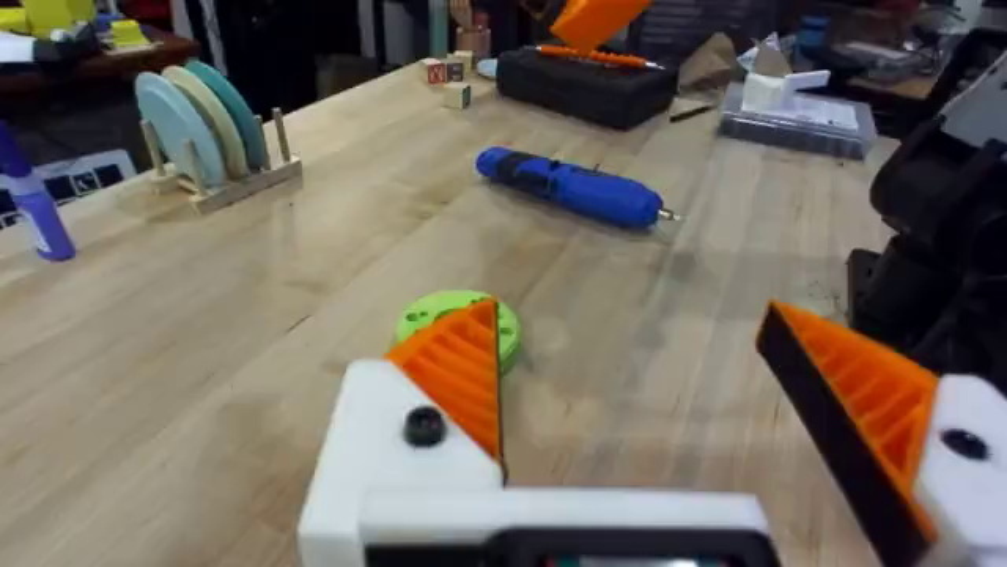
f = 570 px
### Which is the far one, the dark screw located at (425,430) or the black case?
the black case

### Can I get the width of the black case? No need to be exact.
79 millimeters

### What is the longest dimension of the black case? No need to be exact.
258 millimeters

